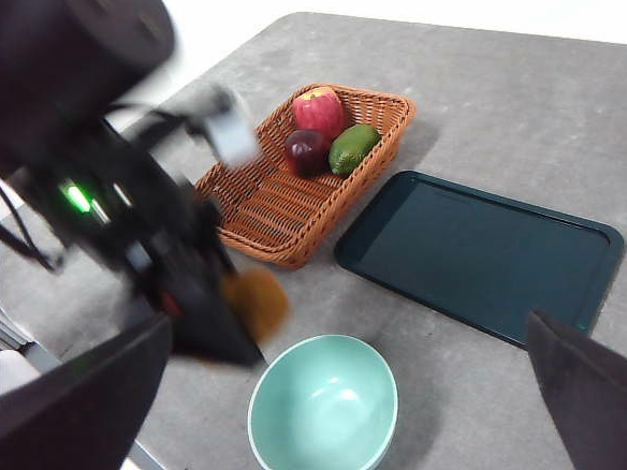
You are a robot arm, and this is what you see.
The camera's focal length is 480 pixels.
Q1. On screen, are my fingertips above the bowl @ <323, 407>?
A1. yes

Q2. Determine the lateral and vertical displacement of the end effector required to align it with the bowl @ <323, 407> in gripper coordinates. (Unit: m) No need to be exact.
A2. 0.02 meters left, 0.25 meters down

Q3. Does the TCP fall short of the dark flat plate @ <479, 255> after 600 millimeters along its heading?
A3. no

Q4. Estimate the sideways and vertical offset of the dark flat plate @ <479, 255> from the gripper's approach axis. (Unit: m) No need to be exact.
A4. 0.14 meters right, 0.15 meters down

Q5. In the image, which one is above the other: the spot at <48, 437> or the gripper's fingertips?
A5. the gripper's fingertips

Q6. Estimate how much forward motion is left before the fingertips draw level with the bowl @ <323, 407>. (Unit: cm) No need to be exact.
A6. ~23 centimeters

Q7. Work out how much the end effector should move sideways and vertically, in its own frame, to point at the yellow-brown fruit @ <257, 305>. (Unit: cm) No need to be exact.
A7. 6 centimeters left, 9 centimeters down

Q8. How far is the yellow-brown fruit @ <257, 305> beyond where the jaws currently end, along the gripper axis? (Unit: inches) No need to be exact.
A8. ~6 inches

